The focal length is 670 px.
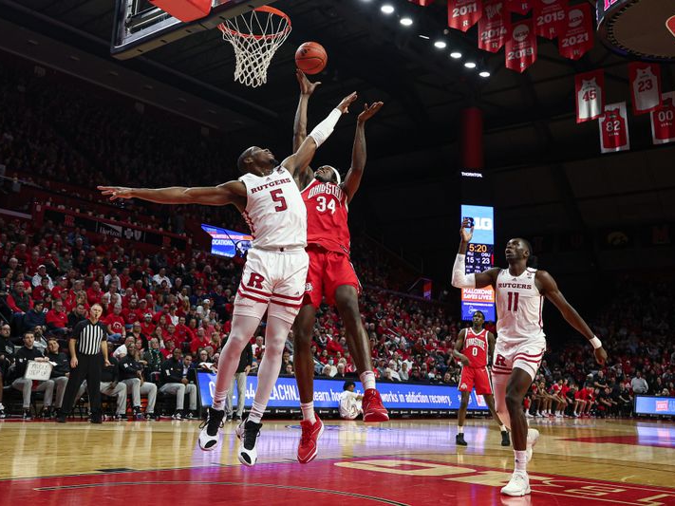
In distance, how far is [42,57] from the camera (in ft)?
81.3

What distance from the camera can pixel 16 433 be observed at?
27.7 feet

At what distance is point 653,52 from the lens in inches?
471

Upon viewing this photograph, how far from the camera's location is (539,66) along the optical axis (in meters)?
25.4

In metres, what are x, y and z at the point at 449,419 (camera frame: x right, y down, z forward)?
(3.34, 4.96, 20.03)

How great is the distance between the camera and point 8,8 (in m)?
20.3

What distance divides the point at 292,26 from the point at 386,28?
3043 millimetres

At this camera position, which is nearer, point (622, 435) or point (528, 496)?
point (528, 496)

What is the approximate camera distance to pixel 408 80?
26.8m

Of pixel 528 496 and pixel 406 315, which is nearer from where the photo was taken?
pixel 528 496

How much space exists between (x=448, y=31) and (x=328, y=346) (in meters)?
11.0

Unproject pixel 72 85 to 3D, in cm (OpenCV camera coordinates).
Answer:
(-1037, -654, 2598)

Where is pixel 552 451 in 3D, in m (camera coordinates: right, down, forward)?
(3.06, 2.83, 9.60)

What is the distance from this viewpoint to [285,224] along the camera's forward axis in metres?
5.00

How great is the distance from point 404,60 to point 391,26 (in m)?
4.24

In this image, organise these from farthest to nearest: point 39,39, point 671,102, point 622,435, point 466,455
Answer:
point 39,39 > point 671,102 > point 622,435 > point 466,455

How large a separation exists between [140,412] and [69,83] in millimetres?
17155

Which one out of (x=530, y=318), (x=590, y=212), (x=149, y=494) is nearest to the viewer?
(x=149, y=494)

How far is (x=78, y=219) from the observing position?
63.9 feet

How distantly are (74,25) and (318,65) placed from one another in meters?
20.1

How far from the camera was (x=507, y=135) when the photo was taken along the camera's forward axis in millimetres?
30458

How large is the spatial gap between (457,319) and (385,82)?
44.0 feet

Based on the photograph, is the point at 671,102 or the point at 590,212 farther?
the point at 590,212
